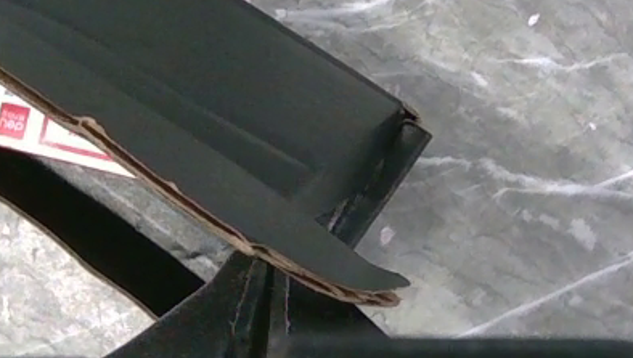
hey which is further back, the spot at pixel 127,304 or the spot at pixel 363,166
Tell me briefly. The spot at pixel 127,304 is further away.
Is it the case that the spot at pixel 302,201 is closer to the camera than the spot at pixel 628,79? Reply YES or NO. YES
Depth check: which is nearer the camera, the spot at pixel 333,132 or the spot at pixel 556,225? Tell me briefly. The spot at pixel 333,132, it seems.
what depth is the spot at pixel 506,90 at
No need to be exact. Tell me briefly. That's 201 mm.
